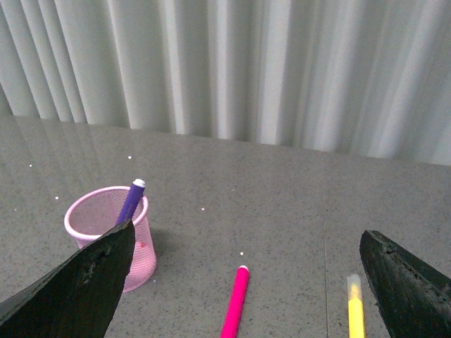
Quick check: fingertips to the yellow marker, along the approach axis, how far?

Around 13.9 cm

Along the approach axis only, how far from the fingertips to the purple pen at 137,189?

Around 17.8 cm

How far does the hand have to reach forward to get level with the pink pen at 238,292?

Around 13.2 cm

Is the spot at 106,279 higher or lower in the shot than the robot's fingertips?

Lower

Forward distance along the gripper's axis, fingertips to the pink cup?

Around 19.0 cm

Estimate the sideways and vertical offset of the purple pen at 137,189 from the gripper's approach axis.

10.5 cm to the left, then 9.9 cm down

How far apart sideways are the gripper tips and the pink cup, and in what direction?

17.1 cm to the left

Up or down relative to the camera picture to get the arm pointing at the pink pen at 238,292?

Down

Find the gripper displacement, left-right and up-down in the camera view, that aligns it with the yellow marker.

14.3 cm to the right, then 21.1 cm down

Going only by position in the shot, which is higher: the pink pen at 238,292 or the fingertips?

The fingertips

